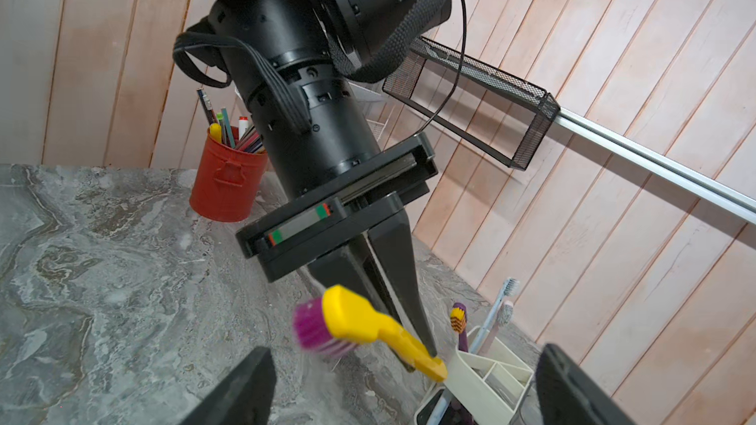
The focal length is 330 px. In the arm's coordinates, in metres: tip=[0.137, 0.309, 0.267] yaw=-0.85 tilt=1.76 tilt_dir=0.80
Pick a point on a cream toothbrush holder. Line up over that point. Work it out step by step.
Cream toothbrush holder: at (471, 391)
Where the gripper would land: below the image
Offset right in the image ≈ 0.138 m
Offset up in the image ≈ 0.189 m
Image right, in the arm's axes = (cos(yaw), sin(yaw)) = (cos(-0.85), sin(-0.85)) = (0.660, -0.751)
Image up, in the arm's axes = (-sin(yaw), cos(yaw)) = (0.751, 0.660)
Move = offset right × image right + offset up × image up = 0.138 × (0.660, -0.751) + 0.189 × (0.751, 0.660) = (0.233, 0.021) m
Goal = tip + move = (0.137, 0.309) + (0.233, 0.021) = (0.370, 0.330) m
Length of the move = √(0.233² + 0.021²) = 0.234 m
Lined up before moving (within 0.02 m)? 0.234 ≥ 0.02, so no
